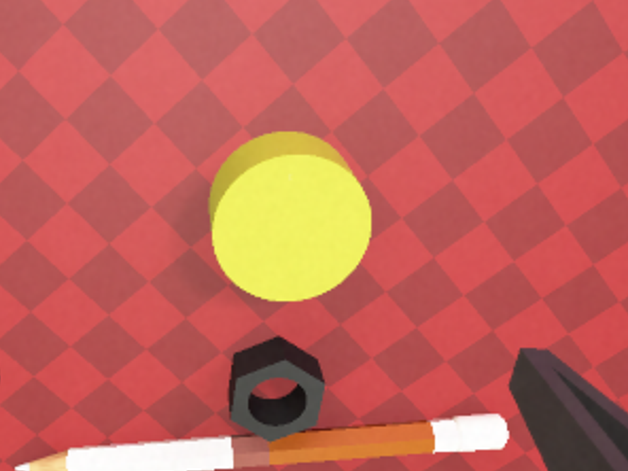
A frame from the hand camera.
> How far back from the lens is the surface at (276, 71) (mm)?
147 mm.
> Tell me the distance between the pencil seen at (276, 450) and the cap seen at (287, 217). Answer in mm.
61 mm.
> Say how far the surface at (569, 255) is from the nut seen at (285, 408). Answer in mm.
68 mm.
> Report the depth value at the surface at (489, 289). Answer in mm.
174 mm.
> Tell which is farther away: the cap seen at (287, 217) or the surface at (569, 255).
The surface at (569, 255).
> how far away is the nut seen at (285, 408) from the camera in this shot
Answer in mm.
173 mm.
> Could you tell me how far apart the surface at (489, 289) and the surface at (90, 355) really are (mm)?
88 mm.
